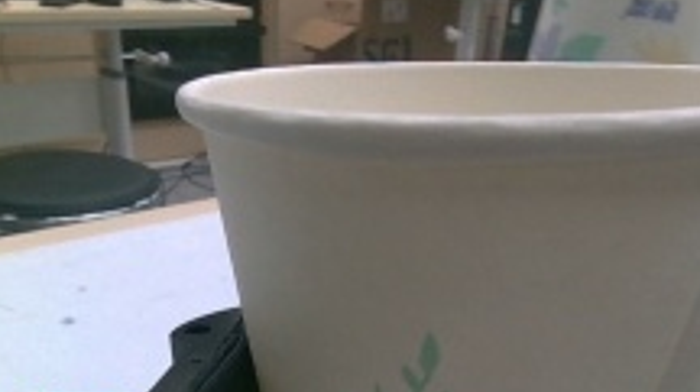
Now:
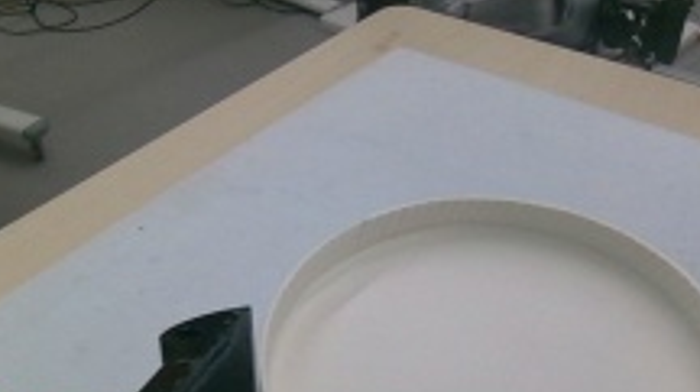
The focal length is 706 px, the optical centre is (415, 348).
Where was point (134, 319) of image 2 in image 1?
hidden
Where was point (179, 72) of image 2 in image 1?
hidden
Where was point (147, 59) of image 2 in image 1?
hidden
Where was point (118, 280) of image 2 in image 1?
hidden
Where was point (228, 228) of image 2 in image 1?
hidden
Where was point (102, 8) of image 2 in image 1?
hidden
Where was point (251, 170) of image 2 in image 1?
hidden
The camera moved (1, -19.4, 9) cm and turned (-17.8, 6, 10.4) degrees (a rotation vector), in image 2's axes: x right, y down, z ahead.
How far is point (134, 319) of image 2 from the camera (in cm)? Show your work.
In image 1: hidden, so can't triangulate
Estimated depth ≈ 32.6 cm
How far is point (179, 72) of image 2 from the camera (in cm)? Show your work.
In image 1: hidden, so can't triangulate
Estimated depth ≈ 183.4 cm
